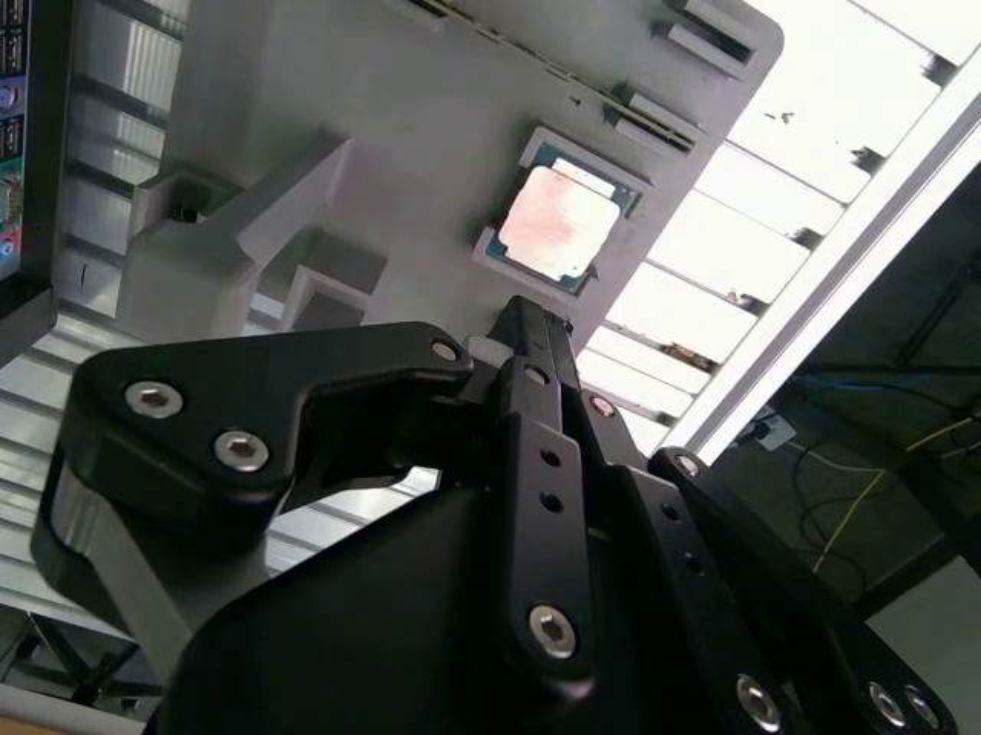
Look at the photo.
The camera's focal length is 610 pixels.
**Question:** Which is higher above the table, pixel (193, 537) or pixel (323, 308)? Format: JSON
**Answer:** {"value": "pixel (193, 537)"}

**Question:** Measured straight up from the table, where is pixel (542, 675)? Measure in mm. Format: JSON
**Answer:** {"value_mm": 239}

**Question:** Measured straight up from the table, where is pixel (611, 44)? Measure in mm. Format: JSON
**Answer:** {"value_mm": 0}

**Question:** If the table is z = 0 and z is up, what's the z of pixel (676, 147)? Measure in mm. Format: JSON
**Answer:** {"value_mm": 27}

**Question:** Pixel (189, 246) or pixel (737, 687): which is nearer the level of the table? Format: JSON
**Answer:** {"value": "pixel (189, 246)"}

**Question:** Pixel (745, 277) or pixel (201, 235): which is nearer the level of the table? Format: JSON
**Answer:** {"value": "pixel (745, 277)"}

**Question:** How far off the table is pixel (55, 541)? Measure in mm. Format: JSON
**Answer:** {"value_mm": 219}

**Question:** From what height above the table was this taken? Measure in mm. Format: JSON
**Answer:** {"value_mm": 271}

